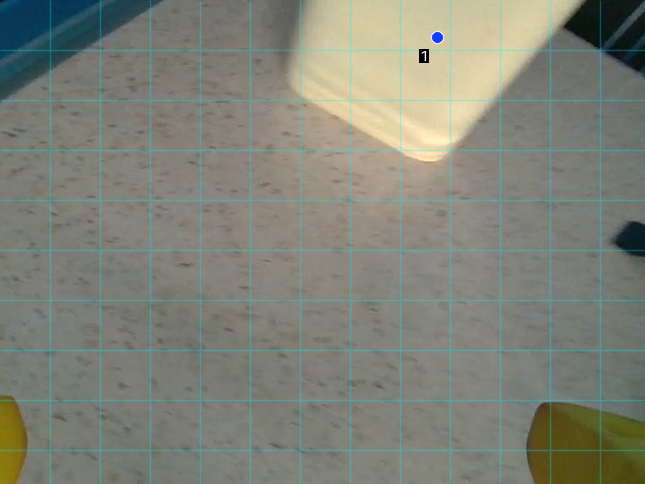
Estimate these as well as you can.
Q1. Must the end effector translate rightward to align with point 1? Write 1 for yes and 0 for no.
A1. 1

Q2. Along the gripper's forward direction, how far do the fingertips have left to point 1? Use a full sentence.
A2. For the fingertips to be even with point 1, the arm must advance 0.195 m.

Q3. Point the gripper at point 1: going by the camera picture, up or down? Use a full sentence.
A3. To point right at point 1, the image-frame shift for the gripper is up.

